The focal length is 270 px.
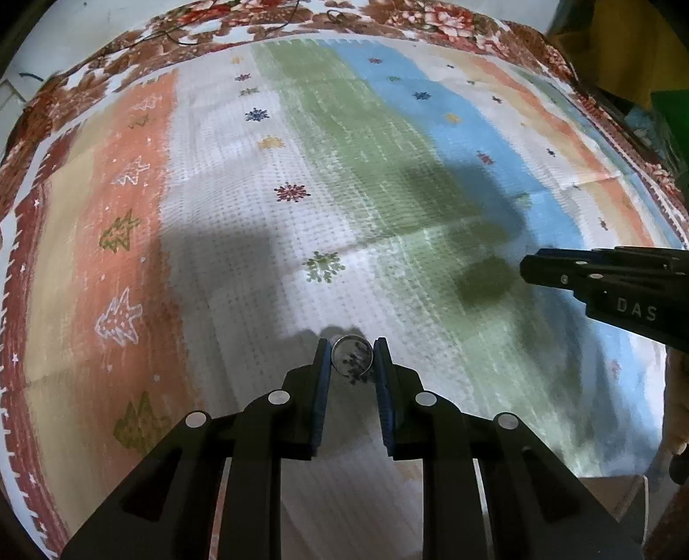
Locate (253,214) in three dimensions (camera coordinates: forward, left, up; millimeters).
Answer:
(162, 58, 41)

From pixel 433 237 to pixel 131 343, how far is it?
20.0cm

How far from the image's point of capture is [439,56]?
35.7 cm

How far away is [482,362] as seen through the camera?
137 millimetres

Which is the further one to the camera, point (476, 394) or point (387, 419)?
point (476, 394)

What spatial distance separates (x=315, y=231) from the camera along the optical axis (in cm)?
16.2

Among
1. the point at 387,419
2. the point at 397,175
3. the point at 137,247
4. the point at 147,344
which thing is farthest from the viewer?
the point at 397,175

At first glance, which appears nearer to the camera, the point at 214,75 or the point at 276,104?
the point at 276,104

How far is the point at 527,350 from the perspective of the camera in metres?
0.143

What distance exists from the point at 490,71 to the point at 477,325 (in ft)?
1.844

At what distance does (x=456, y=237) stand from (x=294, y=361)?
13.0 centimetres

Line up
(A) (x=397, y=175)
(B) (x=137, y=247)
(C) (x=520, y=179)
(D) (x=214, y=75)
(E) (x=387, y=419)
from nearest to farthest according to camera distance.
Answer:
(E) (x=387, y=419)
(B) (x=137, y=247)
(A) (x=397, y=175)
(C) (x=520, y=179)
(D) (x=214, y=75)

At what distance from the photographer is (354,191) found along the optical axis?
179mm

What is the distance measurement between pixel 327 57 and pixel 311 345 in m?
0.378

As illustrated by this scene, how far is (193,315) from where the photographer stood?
0.434ft

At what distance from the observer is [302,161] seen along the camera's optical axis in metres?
0.187

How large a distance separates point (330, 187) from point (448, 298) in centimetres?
10.5

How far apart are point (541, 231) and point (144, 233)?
311mm

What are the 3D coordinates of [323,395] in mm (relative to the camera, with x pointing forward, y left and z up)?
(89, 7, -41)

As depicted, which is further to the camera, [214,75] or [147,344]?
[214,75]

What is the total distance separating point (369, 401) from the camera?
0.125 metres

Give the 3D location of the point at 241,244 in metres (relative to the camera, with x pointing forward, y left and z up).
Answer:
(0.153, 0.061, 0.021)

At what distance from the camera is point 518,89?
361 mm
